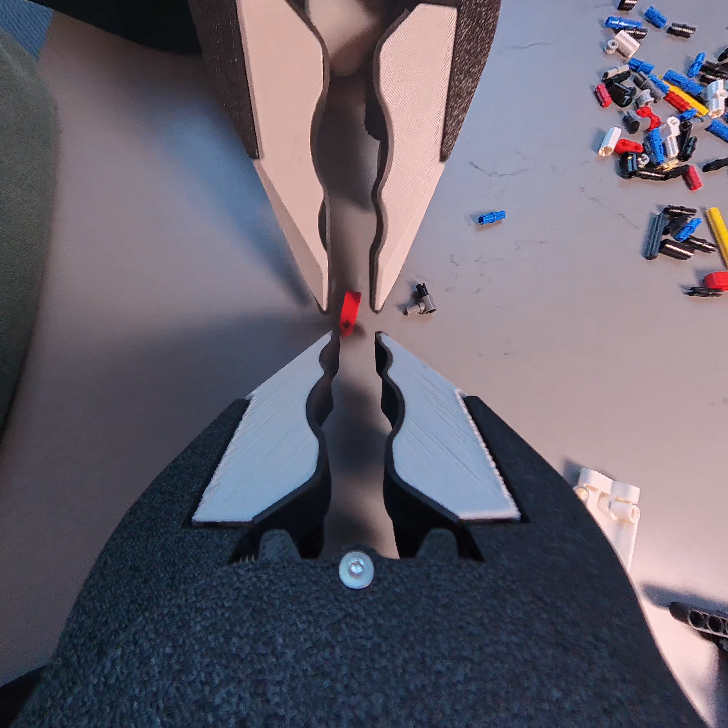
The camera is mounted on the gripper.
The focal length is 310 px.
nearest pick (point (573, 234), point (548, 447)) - point (548, 447)
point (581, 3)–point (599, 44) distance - 39 mm
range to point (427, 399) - 95 mm
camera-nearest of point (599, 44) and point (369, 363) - point (369, 363)
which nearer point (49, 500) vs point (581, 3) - point (49, 500)
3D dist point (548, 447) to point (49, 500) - 232 mm
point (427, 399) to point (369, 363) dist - 68 mm
